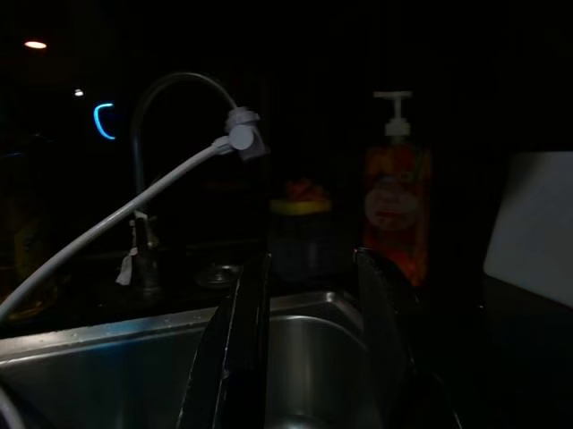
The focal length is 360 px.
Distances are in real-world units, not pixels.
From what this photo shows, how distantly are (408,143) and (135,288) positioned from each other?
1.407 ft

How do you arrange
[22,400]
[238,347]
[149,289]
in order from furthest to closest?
[149,289]
[22,400]
[238,347]

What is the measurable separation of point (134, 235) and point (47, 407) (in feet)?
0.74

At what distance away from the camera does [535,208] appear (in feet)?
1.59

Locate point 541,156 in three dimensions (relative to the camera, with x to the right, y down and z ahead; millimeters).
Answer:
(348, -65, 489)

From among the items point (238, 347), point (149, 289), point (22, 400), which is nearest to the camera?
point (238, 347)

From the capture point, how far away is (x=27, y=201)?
44.8 centimetres

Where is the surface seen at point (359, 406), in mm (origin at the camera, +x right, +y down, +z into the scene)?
(85, 232, 411)

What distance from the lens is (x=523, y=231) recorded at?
1.619ft

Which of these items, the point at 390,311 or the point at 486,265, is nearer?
the point at 390,311

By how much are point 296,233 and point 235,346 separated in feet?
1.55

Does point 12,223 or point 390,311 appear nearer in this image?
point 390,311

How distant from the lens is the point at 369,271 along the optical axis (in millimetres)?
94

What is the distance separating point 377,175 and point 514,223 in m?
0.21

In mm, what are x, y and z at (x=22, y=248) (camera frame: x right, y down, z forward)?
(-325, 54, 445)

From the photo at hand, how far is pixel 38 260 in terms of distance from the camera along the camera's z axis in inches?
18.13

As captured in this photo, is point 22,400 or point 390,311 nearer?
point 390,311

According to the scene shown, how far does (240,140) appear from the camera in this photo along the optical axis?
40.4 centimetres

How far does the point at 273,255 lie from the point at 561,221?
15.29 inches

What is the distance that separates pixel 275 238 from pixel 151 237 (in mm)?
182

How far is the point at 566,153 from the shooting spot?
46.4 centimetres

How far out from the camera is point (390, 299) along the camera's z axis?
0.08 m

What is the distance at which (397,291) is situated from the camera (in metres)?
0.08
